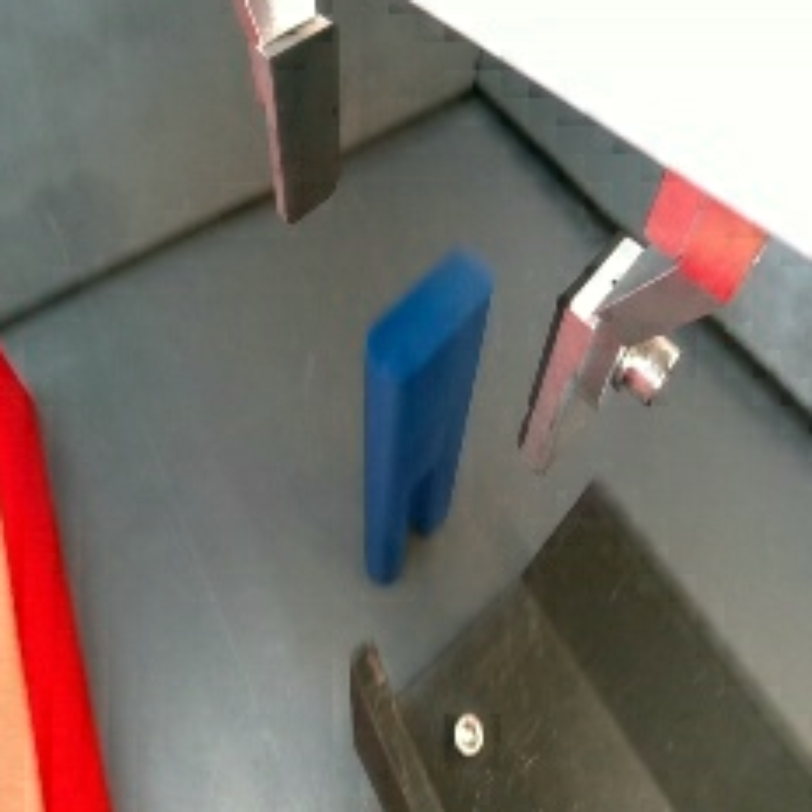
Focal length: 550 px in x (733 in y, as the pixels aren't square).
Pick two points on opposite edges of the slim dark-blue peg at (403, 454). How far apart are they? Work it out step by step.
True span ≈ 10.1 cm
Opposite edges: (379, 583), (439, 263)
Span in pixels = √((439 - 379)² + (583 - 263)²) = 326 px
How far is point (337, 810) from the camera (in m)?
0.180
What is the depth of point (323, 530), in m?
0.224
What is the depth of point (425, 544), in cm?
22.2
